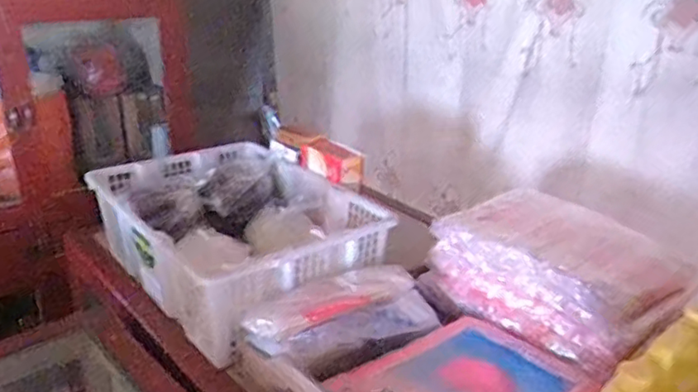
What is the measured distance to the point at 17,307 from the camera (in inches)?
61.08

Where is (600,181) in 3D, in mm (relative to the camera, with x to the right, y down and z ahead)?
(577, -33, 1382)

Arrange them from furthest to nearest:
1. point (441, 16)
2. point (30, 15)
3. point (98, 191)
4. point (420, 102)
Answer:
point (420, 102), point (441, 16), point (30, 15), point (98, 191)

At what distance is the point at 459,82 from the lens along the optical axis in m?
1.782

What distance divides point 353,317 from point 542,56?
1.057 meters

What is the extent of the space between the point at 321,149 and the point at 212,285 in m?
0.377

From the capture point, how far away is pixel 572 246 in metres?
0.891

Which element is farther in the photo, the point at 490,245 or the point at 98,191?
the point at 98,191

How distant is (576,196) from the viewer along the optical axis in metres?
1.498

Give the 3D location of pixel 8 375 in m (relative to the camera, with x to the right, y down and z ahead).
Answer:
(-0.892, 0.471, 1.582)

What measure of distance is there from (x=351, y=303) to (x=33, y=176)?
42.55 inches

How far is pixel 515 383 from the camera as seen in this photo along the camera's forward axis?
0.738m

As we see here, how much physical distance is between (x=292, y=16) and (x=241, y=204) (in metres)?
1.280

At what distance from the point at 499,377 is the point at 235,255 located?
1.394 ft

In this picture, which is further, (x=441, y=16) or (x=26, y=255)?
(x=441, y=16)

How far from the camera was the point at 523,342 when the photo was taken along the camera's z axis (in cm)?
79.2

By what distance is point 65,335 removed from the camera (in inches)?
63.24

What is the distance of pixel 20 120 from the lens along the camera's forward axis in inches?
57.57

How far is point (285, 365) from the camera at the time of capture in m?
0.719

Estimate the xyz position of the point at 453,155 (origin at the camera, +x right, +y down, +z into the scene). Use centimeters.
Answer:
(33.9, -13.0, 195.4)

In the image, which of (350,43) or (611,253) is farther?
(350,43)

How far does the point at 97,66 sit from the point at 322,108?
2.844ft

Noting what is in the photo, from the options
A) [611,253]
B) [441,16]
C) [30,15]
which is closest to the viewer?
[611,253]
